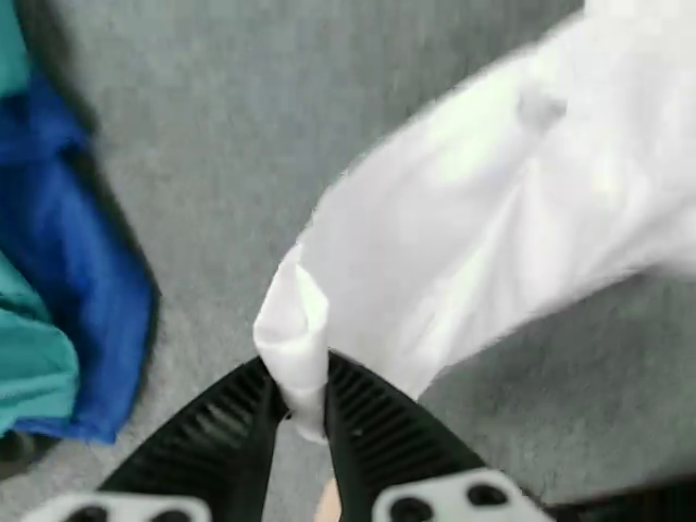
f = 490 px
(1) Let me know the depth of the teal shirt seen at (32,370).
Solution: Close to 20.8cm.
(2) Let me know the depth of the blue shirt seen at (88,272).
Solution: Close to 22.7cm.
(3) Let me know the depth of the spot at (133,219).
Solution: Close to 23.8cm.
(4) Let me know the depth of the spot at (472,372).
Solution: Close to 25.4cm.
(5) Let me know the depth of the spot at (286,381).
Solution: Close to 11.3cm.
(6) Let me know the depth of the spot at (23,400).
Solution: Close to 20.6cm.
